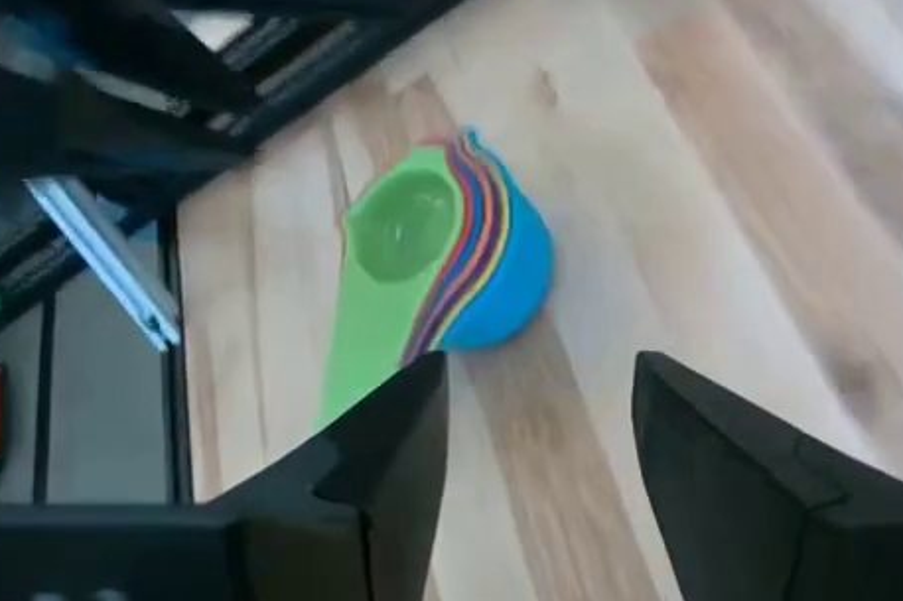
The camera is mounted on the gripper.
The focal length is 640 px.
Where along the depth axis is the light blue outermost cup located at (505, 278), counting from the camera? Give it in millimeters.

about 257 millimeters

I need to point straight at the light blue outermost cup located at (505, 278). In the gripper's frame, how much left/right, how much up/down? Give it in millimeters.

left by 3 millimeters, down by 37 millimeters

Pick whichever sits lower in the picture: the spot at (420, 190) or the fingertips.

the fingertips

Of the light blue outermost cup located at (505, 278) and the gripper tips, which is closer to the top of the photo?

the light blue outermost cup located at (505, 278)

